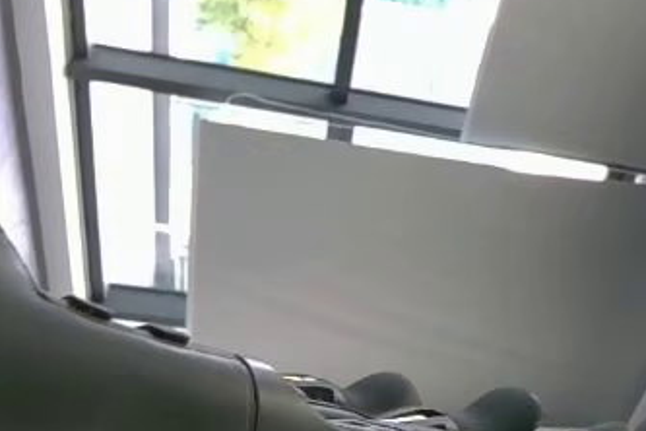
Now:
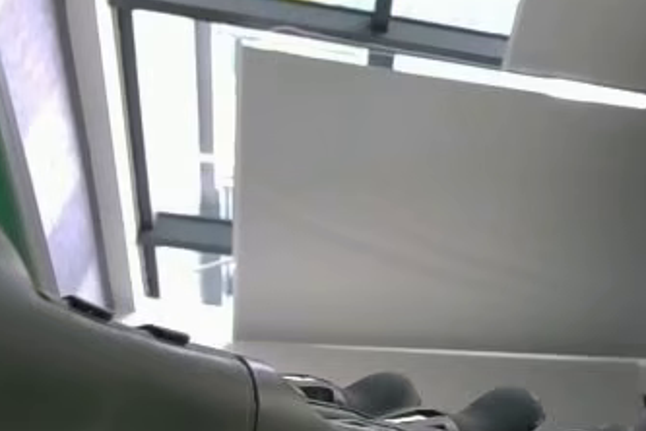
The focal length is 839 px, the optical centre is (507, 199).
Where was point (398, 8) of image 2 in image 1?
[358, 81]
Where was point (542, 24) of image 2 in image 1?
[501, 93]
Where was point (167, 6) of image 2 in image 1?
[125, 78]
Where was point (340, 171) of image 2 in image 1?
[298, 242]
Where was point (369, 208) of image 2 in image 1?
[327, 279]
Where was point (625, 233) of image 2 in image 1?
[584, 303]
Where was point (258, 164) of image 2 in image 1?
[215, 234]
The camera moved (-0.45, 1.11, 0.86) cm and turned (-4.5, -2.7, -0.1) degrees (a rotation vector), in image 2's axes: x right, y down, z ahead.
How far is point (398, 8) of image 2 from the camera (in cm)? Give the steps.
Match in image 1: (358, 81)
Lens distortion: small
With the camera's turn undone = (358, 81) rotated by (4.5, 2.7, 0.1) degrees = (397, 14)
Shift in y = 14 - 8 = 6 px, too small to triangulate
Depth by eye ≈ 218.9 cm
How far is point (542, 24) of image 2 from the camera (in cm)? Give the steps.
Match in image 1: (501, 93)
Lens distortion: small
With the camera's turn undone = (501, 93) rotated by (4.5, 2.7, 0.1) degrees = (541, 25)
Shift in x = 541 - 542 = -1 px, too small to triangulate
Depth by eye ≈ 210.5 cm
